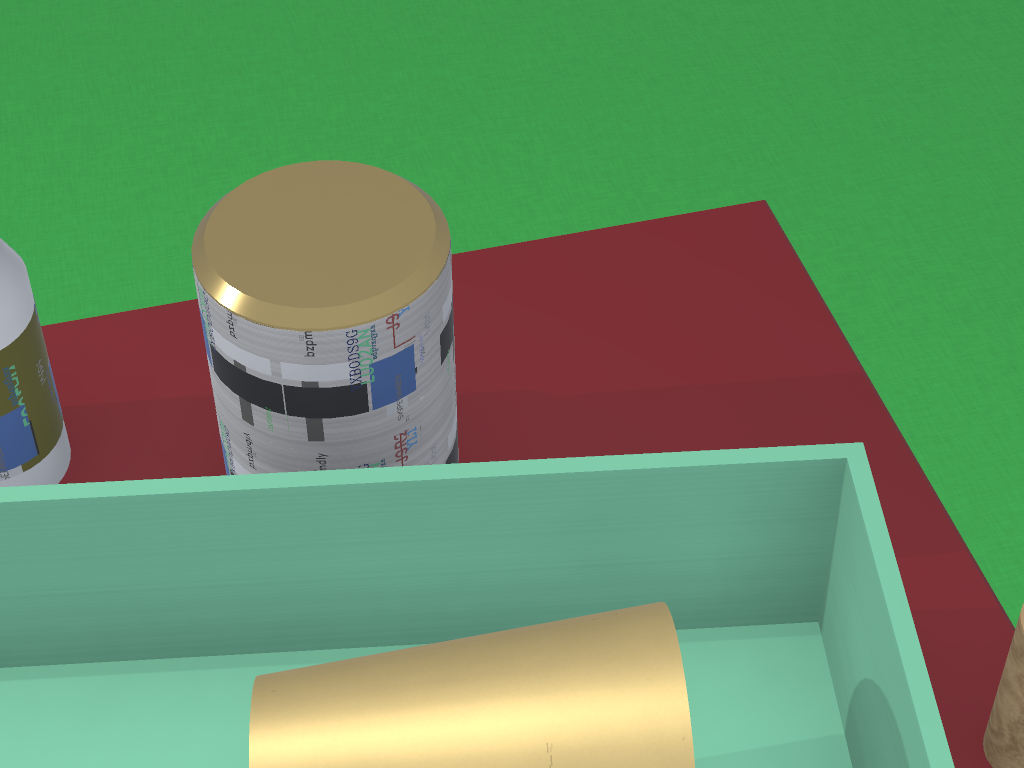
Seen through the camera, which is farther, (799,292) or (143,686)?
(799,292)

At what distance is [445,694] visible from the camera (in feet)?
1.47

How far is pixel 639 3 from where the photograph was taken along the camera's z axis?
249.6 centimetres

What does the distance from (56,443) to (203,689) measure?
0.11 metres

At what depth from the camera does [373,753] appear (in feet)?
1.45

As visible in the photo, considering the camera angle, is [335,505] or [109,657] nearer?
[335,505]

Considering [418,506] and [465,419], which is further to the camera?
[465,419]

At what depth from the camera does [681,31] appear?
2447 mm

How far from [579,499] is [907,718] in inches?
4.33

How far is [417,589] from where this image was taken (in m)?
0.54

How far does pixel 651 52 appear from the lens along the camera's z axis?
2.41 m

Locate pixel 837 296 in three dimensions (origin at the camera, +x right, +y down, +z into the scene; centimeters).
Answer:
(36.2, -9.7, 206.9)

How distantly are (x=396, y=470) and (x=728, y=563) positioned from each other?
10.4 centimetres

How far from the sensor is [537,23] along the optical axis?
2462mm

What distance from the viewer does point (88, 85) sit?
7.762 ft

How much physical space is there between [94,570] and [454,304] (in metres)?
0.19

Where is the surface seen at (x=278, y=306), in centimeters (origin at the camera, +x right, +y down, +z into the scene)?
(-6.4, -2.1, 50.8)
